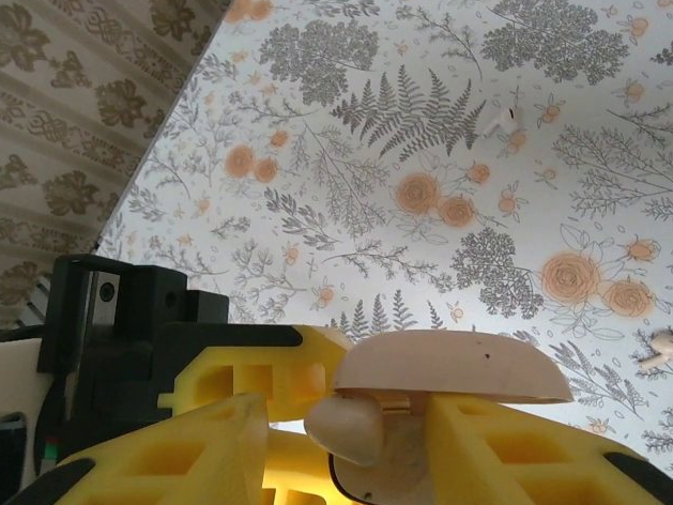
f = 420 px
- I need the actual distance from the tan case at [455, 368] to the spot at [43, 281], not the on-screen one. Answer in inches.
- About 26.3 in
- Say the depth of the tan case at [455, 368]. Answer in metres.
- About 0.086 m
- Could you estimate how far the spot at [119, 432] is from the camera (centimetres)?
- About 10.9 cm
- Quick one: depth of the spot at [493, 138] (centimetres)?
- About 37.5 cm
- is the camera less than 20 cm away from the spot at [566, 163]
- No
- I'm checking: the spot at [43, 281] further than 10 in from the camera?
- Yes
